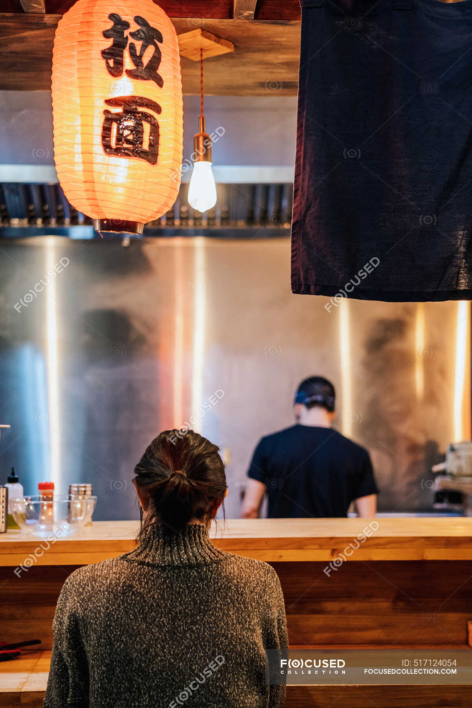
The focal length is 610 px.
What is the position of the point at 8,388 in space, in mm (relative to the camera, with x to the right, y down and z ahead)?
(-1723, 257, 4586)

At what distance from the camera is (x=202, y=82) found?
8.61 feet

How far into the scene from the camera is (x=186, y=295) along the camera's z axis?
4.74 meters

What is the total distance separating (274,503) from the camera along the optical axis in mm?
3762

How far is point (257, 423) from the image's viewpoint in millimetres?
4695

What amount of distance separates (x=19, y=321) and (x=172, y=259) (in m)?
1.26

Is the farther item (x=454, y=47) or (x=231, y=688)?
(x=454, y=47)

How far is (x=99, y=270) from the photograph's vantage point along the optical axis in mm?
4676

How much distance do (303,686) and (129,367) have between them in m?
3.00

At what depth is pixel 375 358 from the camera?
4793mm

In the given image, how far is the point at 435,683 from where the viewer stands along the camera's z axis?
2086 mm

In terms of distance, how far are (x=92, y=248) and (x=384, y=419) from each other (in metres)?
2.63

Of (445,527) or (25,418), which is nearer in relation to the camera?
(445,527)

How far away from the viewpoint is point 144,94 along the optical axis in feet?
6.22

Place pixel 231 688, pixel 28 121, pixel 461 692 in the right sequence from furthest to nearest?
pixel 28 121
pixel 461 692
pixel 231 688

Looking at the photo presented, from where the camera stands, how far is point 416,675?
211 centimetres

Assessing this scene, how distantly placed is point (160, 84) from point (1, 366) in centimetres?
322

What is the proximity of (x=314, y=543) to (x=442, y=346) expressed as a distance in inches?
124

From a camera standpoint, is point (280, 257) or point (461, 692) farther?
point (280, 257)

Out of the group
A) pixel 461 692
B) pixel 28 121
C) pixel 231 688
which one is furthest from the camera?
pixel 28 121

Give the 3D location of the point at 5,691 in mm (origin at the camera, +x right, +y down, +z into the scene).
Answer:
(-729, 1068, 1922)

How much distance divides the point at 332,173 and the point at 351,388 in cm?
285

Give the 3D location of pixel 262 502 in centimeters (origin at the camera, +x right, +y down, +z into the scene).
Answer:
(17, 95, 387)
